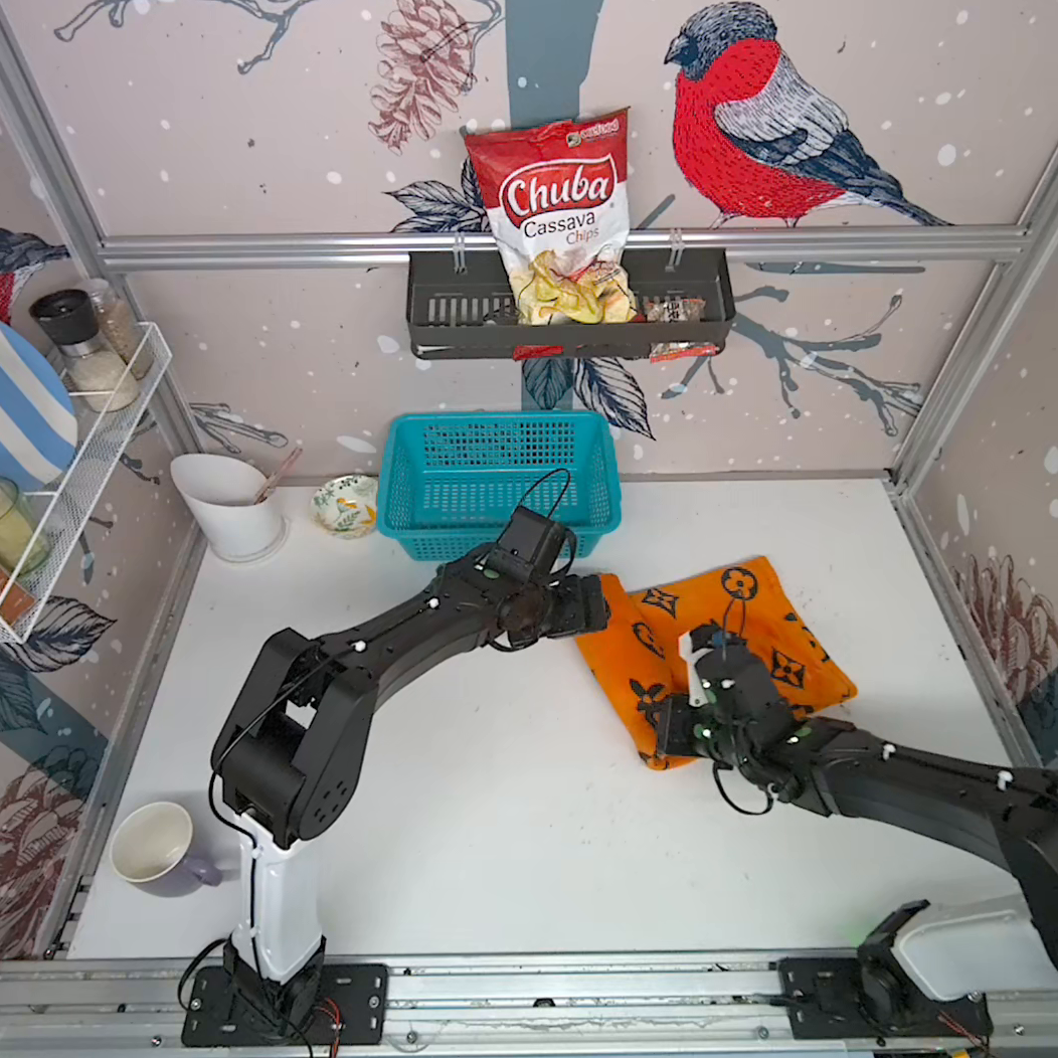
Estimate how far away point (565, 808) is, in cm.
88.8
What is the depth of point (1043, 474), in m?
0.943
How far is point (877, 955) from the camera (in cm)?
66.4
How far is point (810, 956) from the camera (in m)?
0.769
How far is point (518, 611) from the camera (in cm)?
72.3
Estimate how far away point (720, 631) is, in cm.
82.5
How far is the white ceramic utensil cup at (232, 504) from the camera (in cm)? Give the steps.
Physical span ≈ 16.6 cm
Edges: (206, 454), (258, 555)
Apparent span = √((258 - 206)² + (555 - 454)²) = 114 px
Focal length ≈ 730 px
Distance from the camera = focal length · physical span / apparent span = 730 · 16.6 / 114 = 106.3 cm
